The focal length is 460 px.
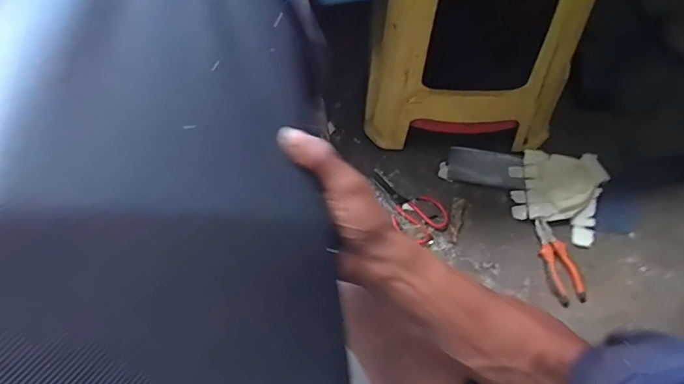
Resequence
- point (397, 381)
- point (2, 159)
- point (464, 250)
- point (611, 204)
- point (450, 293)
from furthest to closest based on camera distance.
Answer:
point (611, 204) → point (464, 250) → point (397, 381) → point (450, 293) → point (2, 159)

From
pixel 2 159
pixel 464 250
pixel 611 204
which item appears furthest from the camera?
pixel 611 204

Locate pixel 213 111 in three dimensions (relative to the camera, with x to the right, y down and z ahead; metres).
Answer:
(-0.086, -0.054, 0.310)

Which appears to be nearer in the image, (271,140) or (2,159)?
(2,159)

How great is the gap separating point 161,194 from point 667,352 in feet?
1.343

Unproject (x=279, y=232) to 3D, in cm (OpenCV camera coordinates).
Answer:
(-4.4, 2.9, 32.4)

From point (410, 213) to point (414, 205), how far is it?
20 mm

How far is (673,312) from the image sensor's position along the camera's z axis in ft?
2.699

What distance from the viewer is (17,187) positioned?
0.830 ft

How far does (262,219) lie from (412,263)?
13.8cm

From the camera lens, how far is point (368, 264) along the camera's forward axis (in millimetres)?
384

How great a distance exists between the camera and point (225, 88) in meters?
0.321

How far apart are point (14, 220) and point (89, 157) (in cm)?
5.1

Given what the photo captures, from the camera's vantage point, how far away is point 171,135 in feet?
0.971

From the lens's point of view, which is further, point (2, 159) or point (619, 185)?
point (619, 185)

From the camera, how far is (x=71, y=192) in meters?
0.269

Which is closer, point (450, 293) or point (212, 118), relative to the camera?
point (212, 118)

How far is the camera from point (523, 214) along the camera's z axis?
0.885 metres

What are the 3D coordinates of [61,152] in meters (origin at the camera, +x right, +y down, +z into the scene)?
(-0.162, -0.023, 0.266)

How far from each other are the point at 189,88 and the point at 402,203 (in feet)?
2.126

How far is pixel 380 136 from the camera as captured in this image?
3.076 feet

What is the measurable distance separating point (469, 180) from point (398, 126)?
18.3cm

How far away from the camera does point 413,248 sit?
1.266ft
